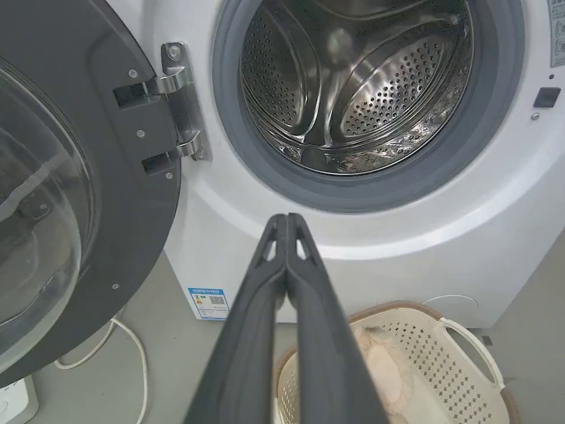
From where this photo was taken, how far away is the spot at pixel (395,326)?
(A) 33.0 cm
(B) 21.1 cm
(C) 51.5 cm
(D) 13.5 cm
C
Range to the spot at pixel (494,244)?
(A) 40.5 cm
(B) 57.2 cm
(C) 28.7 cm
A
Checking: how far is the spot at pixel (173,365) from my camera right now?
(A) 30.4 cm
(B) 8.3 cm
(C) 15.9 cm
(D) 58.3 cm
D
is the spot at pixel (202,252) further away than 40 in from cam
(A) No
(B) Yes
A
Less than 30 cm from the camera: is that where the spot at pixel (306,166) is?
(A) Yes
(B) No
B
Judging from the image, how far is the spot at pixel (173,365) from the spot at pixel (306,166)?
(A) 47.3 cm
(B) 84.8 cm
A
